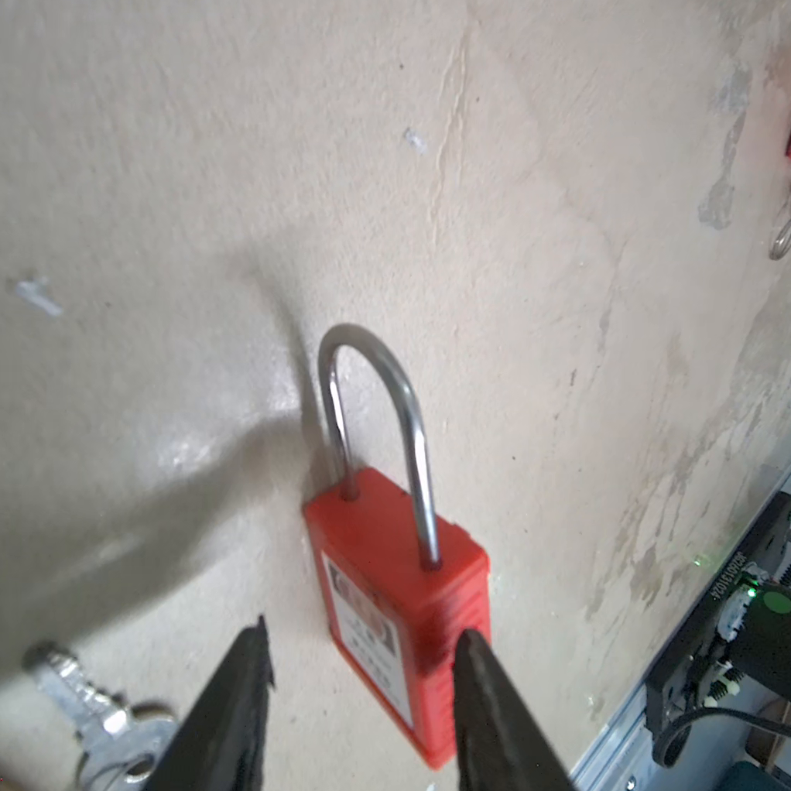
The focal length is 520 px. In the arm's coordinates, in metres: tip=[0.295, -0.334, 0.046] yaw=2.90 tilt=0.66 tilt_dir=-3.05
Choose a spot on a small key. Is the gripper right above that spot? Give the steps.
Small key: pixel (122, 737)
Spot straight below the gripper: (276, 569)
Gap right in the image ≈ -0.035 m
Gap up in the image ≈ -0.022 m
Image right, in the arm's axes = (cos(yaw), sin(yaw)) = (cos(2.90), sin(2.90)) = (-0.971, 0.239)
Image up, in the arm's axes = (-sin(yaw), cos(yaw)) = (-0.239, -0.971)
Move = gap right · image right + gap up · image up = -0.035 · (-0.971, 0.239) + (-0.022) · (-0.239, -0.971) = (0.039, 0.013) m
New position = tip + move = (0.295, -0.334) + (0.039, 0.013) = (0.334, -0.321) m
Distance to move = √(0.039² + 0.013²) = 0.041 m
Lined up (within 0.02 m)? 0.041 ≥ 0.02, so no
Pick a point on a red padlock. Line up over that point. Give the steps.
Red padlock: pixel (401, 566)
Spot straight below the gripper: (276, 569)
Gap right in the image ≈ 0.012 m
Gap up in the image ≈ 0.013 m
Image right, in the arm's axes = (cos(yaw), sin(yaw)) = (cos(2.90), sin(2.90)) = (-0.971, 0.239)
Image up, in the arm's axes = (-sin(yaw), cos(yaw)) = (-0.239, -0.971)
Move = gap right · image right + gap up · image up = 0.012 · (-0.971, 0.239) + 0.013 · (-0.239, -0.971) = (-0.015, -0.010) m
New position = tip + move = (0.295, -0.334) + (-0.015, -0.010) = (0.280, -0.344) m
Distance to move = √((-0.015)² + (-0.010)²) = 0.018 m
Lined up before moving (within 0.02 m)? 0.018 < 0.02, so yes
